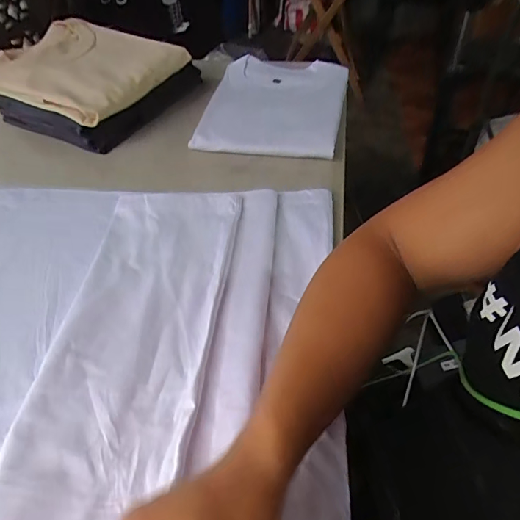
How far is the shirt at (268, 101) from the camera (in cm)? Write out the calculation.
Opposite edges: (208, 101), (342, 111)
Physical size ≈ 20.3 cm
Apparent size = √((342 − 208)² + (111 − 101)²) = 134 px
Focal length ≈ 430 px
Depth = focal length × physical size / apparent size = 430 × 20.3 / 134 = 65.1 cm
